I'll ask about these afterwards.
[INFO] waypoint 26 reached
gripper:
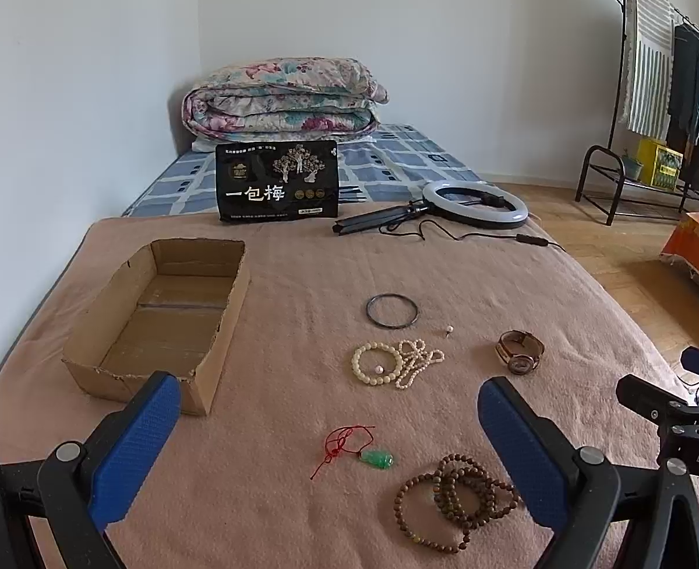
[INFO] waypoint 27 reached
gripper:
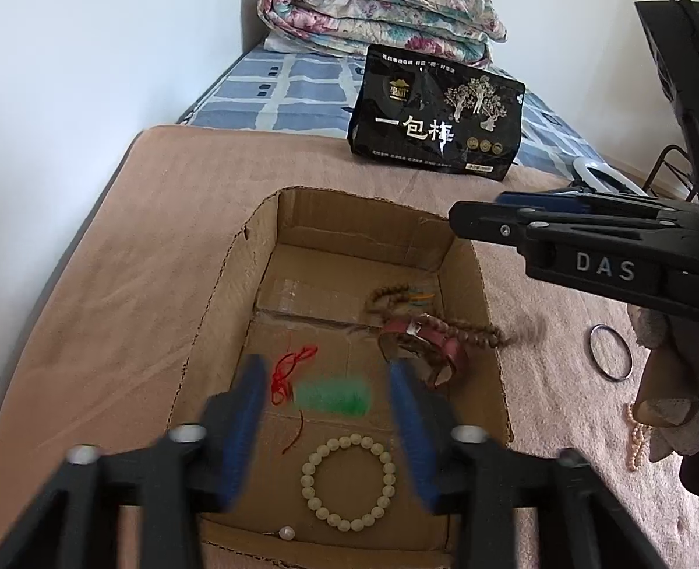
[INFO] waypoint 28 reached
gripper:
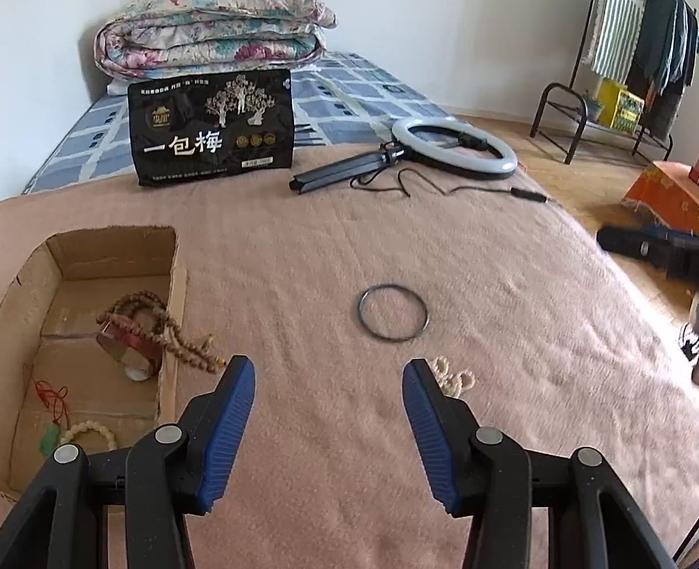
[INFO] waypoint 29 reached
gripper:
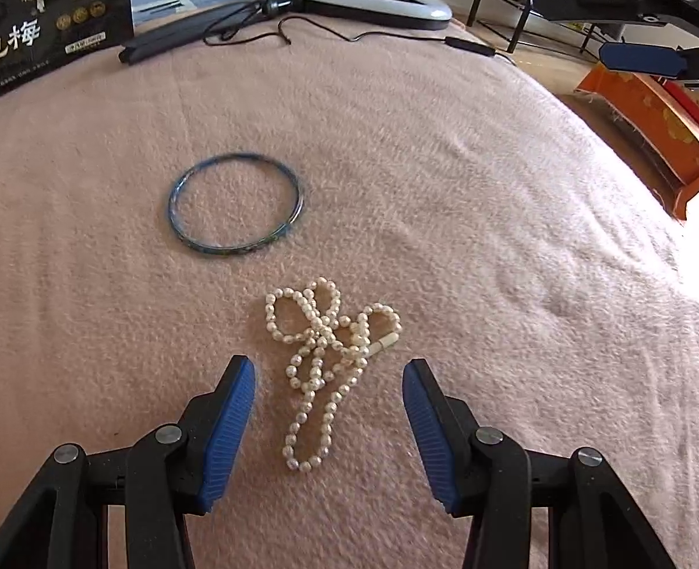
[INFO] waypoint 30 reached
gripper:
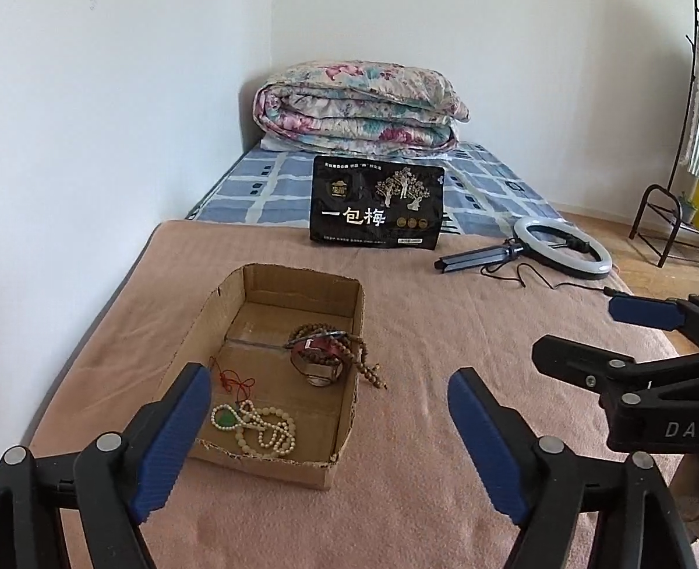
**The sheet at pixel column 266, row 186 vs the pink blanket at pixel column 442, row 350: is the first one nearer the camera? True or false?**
False.

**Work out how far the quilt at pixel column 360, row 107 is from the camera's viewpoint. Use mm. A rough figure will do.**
1110 millimeters.

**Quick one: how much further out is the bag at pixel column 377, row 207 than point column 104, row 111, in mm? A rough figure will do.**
222 millimeters.

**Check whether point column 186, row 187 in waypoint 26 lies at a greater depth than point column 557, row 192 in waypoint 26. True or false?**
False.

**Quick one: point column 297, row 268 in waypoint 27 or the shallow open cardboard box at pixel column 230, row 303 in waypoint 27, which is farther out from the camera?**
Point column 297, row 268 in waypoint 27.

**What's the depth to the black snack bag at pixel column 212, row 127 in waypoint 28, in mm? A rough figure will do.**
440 millimeters.

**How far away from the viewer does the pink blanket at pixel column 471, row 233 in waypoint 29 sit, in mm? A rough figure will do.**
189 millimeters.

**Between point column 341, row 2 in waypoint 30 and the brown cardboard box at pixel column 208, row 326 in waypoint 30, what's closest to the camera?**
The brown cardboard box at pixel column 208, row 326 in waypoint 30.

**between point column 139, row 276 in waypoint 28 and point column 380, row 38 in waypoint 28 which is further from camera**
Point column 380, row 38 in waypoint 28.

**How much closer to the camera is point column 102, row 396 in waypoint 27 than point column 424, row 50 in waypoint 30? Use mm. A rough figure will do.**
1175 millimeters.

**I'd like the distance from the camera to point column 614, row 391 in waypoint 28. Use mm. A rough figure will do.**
299 millimeters.

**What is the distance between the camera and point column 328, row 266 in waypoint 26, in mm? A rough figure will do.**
563 millimeters.

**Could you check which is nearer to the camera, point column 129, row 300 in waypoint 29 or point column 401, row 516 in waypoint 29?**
Point column 401, row 516 in waypoint 29.

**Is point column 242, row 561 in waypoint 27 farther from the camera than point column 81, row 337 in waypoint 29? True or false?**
True.

